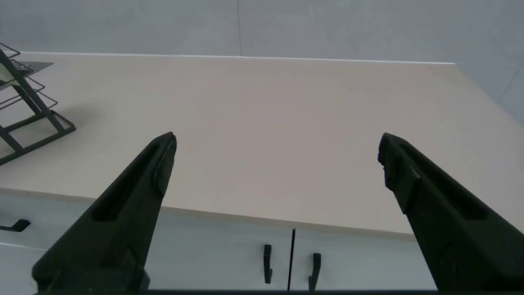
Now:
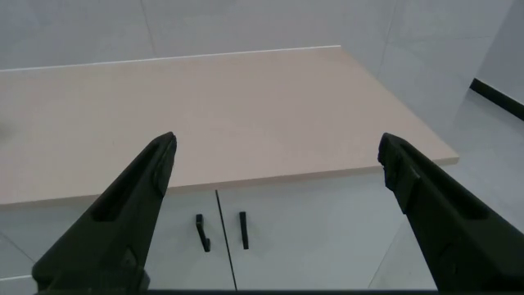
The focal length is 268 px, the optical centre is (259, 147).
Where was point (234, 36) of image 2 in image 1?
[327, 41]
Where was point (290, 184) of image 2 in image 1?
[387, 239]
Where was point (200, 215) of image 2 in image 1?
[269, 246]
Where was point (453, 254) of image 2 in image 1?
on the gripper
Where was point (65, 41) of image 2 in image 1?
[158, 30]
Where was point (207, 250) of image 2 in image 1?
[268, 281]
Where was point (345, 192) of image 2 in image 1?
hidden
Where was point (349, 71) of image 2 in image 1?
[468, 101]
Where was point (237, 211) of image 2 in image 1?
[311, 252]
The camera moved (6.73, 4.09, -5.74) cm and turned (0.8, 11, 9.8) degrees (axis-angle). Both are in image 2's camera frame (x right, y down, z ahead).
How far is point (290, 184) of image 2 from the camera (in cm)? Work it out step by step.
In image 1: (387, 239)
Lens distortion: small
Without the rotation = (387, 239) rotated by (-0.8, -11, -9.8) degrees = (342, 219)
Disparity in x = 342 - 290 = 52 px
Pixels from centre = 342 - 259 = 83 px
Depth = (focal length * move right - pixels from centre * move ahead) / disparity = (268 * 6.73 - 83 * (-5.74)) / 52 = (1803.64 - (-476.42)) / 52 = 2280.06 / 52 = 43.8 cm
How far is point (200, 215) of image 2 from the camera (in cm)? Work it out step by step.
In image 1: (269, 246)
Lens distortion: small
Without the rotation = (269, 246) rotated by (-0.8, -11, -9.8) degrees = (235, 252)
Disparity in y = 252 - 215 = 37 px
Pixels from centre = 252 - 147 = 105 px
Depth = (focal length * move down - pixels from centre * move ahead) / disparity = (268 * 4.09 - 105 * (-5.74)) / 37 = (1096.12 - (-602.7)) / 37 = 1698.82 / 37 = 45.9 cm
